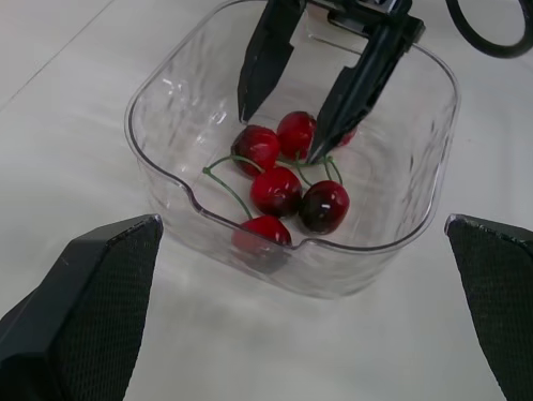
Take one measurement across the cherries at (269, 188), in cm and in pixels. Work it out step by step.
Actual span ≈ 2.9 cm
Endpoints: (251, 184), (299, 197)
Apparent span = √((299 − 251)² + (197 − 184)²) = 50 px
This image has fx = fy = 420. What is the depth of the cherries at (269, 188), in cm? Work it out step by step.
Distance = focal length × actual span / apparent span = 420 × 2.9 / 50 = 24.4 cm
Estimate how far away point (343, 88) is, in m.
0.197
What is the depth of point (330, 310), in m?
0.231
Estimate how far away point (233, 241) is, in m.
0.208
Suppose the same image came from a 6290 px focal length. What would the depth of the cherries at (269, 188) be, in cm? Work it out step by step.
Distance = focal length × actual span / apparent span = 6290 × 2.9 / 50 = 364.8 cm
